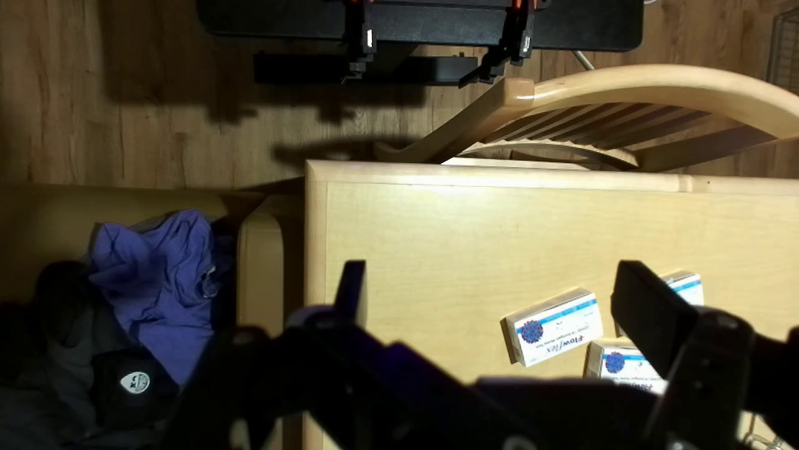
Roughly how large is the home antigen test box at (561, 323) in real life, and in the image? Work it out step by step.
Actual size ≈ 12.6 cm
Endpoints: (512, 343), (598, 309)
Size in the image = √((598 - 512)² + (343 - 309)²) = 92 px
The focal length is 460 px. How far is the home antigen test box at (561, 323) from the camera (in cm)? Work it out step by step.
Depth = focal length · actual size / size in the image = 460 · 12.6 / 92 = 63.0 cm
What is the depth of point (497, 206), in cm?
59.8
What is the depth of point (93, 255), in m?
0.70
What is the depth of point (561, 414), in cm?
8.7
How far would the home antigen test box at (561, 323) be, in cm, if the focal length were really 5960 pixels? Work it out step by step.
Depth = focal length · actual size / size in the image = 5960 · 12.6 / 92 = 816.3 cm
